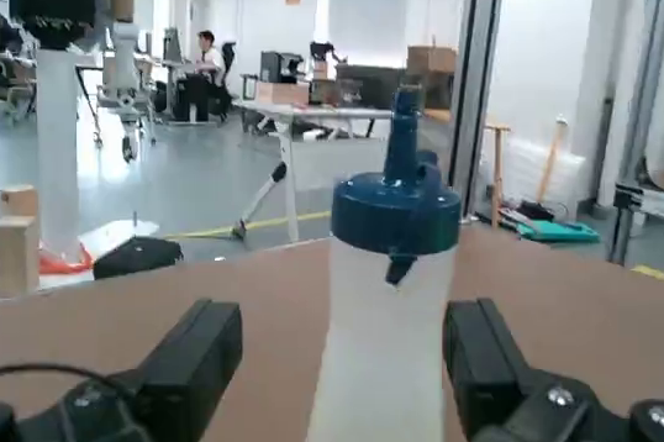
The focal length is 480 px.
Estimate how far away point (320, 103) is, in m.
2.46
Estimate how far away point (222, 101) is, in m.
6.34
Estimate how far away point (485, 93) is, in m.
0.67
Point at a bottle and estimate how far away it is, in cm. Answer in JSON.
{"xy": [395, 219], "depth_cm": 17.3}
